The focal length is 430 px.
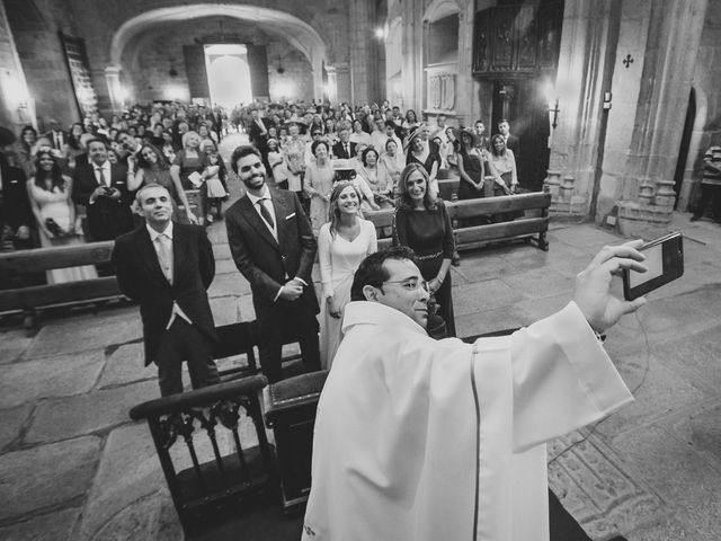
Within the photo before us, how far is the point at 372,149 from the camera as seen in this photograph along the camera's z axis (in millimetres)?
6652

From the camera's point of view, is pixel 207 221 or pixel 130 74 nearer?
pixel 207 221

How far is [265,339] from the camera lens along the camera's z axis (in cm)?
331

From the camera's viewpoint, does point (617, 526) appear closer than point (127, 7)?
Yes

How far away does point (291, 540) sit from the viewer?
2195 millimetres

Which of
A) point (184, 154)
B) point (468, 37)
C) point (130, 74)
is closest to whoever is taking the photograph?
point (184, 154)

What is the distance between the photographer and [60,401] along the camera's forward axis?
11.7 ft

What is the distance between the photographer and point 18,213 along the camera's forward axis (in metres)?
5.19

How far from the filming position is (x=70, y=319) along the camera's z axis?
4996 millimetres

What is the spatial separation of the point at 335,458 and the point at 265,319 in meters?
2.21

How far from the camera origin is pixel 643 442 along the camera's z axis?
2846mm

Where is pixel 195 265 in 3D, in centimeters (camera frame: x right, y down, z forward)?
(-113, -3, 294)

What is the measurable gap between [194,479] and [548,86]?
10419mm

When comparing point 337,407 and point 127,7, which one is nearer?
point 337,407

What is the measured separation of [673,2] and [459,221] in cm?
412

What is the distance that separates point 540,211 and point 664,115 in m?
2.17

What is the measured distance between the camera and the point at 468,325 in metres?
4.50

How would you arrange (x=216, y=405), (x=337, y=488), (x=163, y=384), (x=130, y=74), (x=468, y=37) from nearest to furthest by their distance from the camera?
(x=337, y=488)
(x=216, y=405)
(x=163, y=384)
(x=468, y=37)
(x=130, y=74)

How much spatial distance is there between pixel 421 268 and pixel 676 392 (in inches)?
86.0

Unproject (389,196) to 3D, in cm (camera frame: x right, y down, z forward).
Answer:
(46, -118, 685)

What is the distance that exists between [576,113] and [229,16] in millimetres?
27050

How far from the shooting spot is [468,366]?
1049 mm

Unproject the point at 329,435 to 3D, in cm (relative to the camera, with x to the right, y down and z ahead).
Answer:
(-9, 46, 118)
